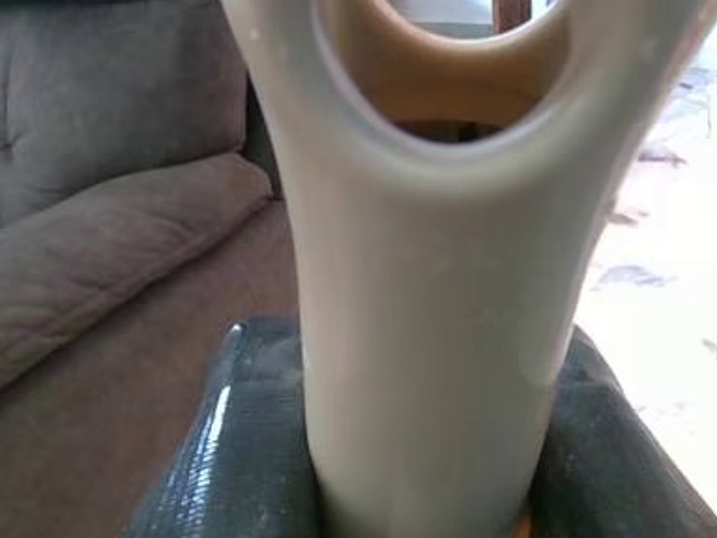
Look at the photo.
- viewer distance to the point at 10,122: 0.979m.
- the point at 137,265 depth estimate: 0.783m.
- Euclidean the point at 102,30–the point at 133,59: 0.057m.
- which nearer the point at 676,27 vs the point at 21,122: The point at 676,27.
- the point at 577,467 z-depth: 0.066m.
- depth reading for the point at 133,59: 0.839m.
